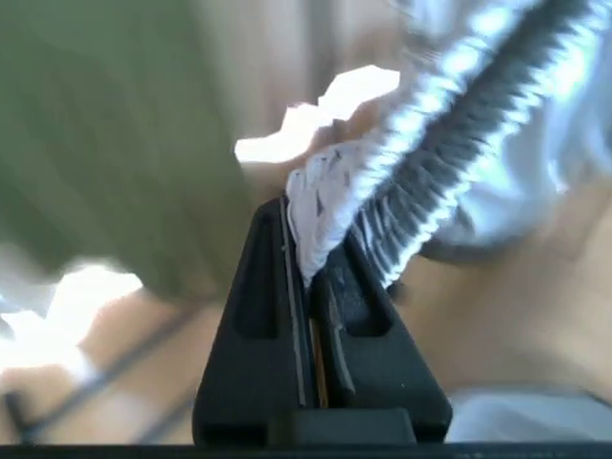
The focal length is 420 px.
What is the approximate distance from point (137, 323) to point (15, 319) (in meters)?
0.229

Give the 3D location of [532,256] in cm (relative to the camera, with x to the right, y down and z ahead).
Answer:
(48.0, 5.8, 93.1)

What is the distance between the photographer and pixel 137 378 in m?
0.791

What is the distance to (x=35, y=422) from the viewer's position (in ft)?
2.447

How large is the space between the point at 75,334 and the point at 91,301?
0.076 meters

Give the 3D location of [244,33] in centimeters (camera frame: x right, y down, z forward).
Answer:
(-10.6, -33.2, 69.0)

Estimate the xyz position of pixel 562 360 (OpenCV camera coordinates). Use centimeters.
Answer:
(47.9, 24.6, 82.0)

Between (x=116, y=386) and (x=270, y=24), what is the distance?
0.748m

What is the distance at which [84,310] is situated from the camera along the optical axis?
85.0 centimetres

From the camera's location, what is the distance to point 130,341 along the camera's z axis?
0.833 meters

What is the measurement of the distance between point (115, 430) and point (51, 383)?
0.599 feet

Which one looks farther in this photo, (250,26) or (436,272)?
(436,272)

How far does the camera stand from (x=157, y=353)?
81.7cm

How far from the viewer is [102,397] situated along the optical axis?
2.533 feet

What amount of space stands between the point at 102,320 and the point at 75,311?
0.193ft

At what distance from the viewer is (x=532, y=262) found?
92.6cm

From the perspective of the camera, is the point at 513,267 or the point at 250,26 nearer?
the point at 250,26

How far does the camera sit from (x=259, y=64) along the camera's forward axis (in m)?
0.747

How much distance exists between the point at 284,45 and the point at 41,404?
2.787ft

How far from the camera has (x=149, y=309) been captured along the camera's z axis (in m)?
0.872
